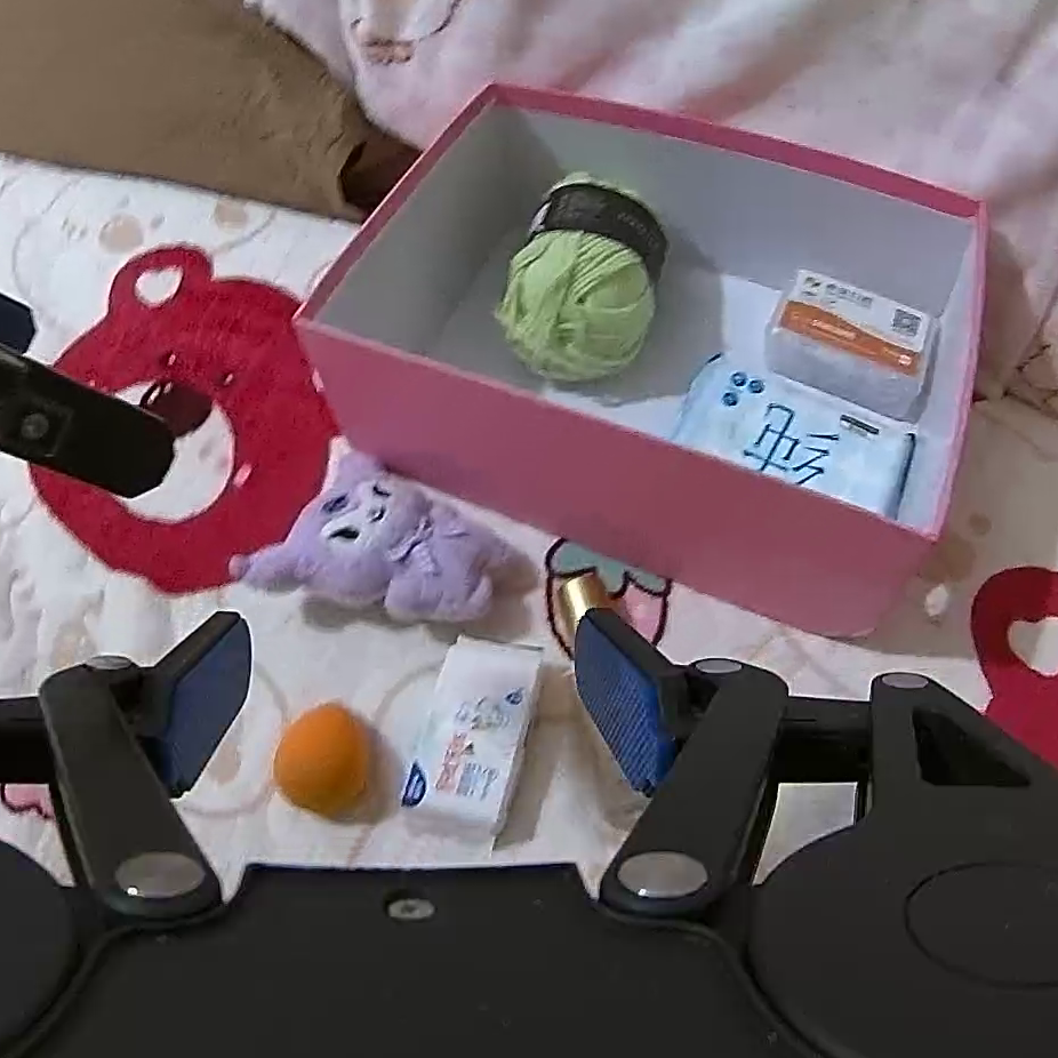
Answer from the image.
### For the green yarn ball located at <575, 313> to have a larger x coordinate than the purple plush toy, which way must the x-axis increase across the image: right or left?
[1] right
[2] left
1

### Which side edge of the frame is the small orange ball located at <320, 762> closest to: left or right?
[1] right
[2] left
2

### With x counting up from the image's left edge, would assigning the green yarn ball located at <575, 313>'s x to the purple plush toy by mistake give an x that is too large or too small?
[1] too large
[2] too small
1

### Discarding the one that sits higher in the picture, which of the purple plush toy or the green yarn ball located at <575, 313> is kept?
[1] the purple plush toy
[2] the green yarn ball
1

